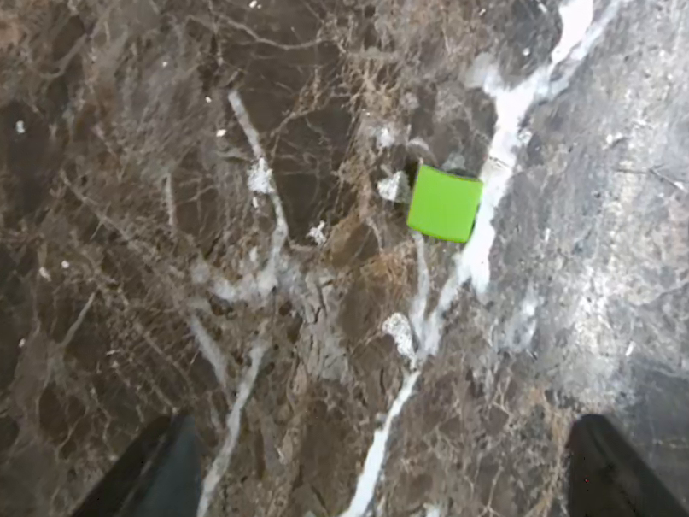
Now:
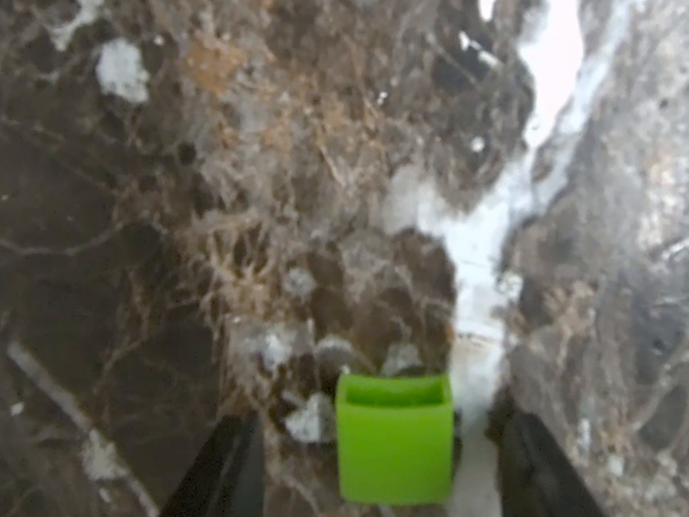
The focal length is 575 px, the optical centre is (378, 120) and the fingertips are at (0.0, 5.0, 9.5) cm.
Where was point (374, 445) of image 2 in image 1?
[436, 199]
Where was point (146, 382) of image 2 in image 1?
[304, 137]
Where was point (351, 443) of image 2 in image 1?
[420, 196]
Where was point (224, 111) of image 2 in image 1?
out of view
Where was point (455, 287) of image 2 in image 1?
[494, 129]
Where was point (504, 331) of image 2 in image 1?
[515, 162]
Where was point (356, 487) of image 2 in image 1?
[416, 219]
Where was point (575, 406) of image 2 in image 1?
[544, 218]
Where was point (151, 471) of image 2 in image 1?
[288, 193]
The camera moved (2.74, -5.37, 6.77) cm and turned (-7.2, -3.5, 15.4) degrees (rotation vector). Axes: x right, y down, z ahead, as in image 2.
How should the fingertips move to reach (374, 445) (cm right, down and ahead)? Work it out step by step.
Match in image 1: (436, 199)
Lens distortion: small
Corrected for the turn = (436, 199) rotated by (7.2, 3.5, -15.4) degrees = (480, 105)
Shift in y = 105 - 445 = -340 px
Pixels from centre = 105 - 120 = -15 px
Depth = (focal length * move down - pixels from centre * move ahead) / shift = (575 * (-5.37) - (-15) * 6.77) / (-340) = (-3087.75 - (-101.55)) / (-340) = -2986.2 / (-340) = 8.8 cm
Right of the camera ~ -0.1 cm
Down from the camera ~ 4.7 cm
From the fingertips = (right, down, depth) - fingertips = (-0.1, 4.7, 8.8) - (0.0, 5.0, 9.5) = (-0.1, -0.3, -0.7) cm
Between the fingers? yes
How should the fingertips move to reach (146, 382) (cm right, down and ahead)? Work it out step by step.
Match in image 1: (304, 137)
Lens distortion: small
Corrected for the turn = (304, 137) rotated by (7.2, 3.5, -15.4) degrees = (336, 80)
Shift in y = 80 - 382 = -302 px
Pixels from centre = 80 - 120 = -40 px
Depth = (focal length * move down - pixels from centre * move ahead) / shift = (575 * (-5.37) - (-40) * 6.77) / (-302) = (-3087.75 - (-270.8)) / (-302) = -2816.95 / (-302) = 9.3 cm
Right of the camera ~ -3.8 cm
Down from the camera ~ 4.0 cm
From the fingertips = (right, down, depth) - fingertips = (-3.8, 4.0, 9.3) - (0.0, 5.0, 9.5) = (-3.8, -1.0, -0.2) cm
Between the fingers? maybe
